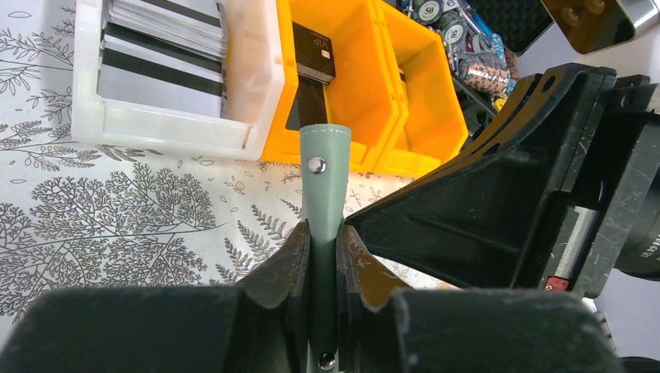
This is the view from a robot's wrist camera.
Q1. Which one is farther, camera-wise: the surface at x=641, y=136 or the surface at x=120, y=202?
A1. the surface at x=120, y=202

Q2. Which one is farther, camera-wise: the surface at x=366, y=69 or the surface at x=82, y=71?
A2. the surface at x=366, y=69

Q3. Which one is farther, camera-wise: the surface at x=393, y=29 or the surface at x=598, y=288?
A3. the surface at x=393, y=29

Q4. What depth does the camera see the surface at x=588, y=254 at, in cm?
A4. about 12.4 cm

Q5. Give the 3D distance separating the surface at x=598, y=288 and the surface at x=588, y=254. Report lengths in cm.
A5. about 1.5 cm

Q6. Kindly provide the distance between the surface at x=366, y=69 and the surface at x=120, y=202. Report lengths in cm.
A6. about 24.8 cm

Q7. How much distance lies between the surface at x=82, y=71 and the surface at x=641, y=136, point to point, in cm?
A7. about 25.3 cm

